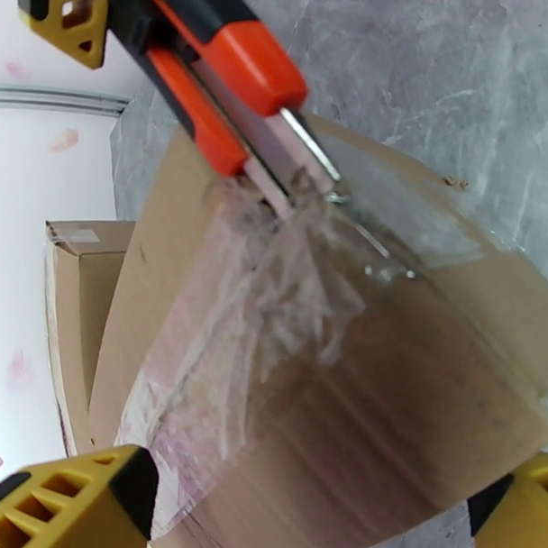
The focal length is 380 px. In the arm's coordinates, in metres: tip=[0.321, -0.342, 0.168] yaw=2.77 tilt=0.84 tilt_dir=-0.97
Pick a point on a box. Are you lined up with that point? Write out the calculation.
Box: at (85, 250)
Spot straight below the gripper: (323, 467)
Gap right in the image ~ -0.225 m
Gap up in the image ~ 0.063 m
Image right, in the arm's axes = (cos(yaw), sin(yaw)) = (cos(2.77), sin(2.77)) = (-0.932, 0.363)
Image up, in the arm's axes = (-sin(yaw), cos(yaw)) = (-0.363, -0.932)
Move = gap right * image right + gap up * image up = -0.225 * (-0.932, 0.363) + 0.063 * (-0.363, -0.932) = (0.187, -0.140) m
Target = tip + move = (0.321, -0.342) + (0.187, -0.140) = (0.508, -0.482) m
Length of the move = sqrt(0.187**2 + (-0.140)**2) = 0.234 m
Lined up (within 0.02 m)? 0.234 >= 0.02, so no
